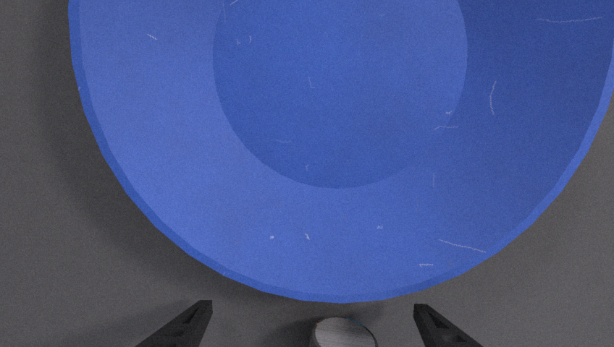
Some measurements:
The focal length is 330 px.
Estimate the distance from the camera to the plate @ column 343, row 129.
12.0 centimeters.
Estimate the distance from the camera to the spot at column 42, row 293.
13.9 centimeters.
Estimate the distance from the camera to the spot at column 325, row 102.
11.8 centimeters.
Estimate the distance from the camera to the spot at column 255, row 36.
11.3 centimeters.
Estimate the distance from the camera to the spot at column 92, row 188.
12.9 centimeters.
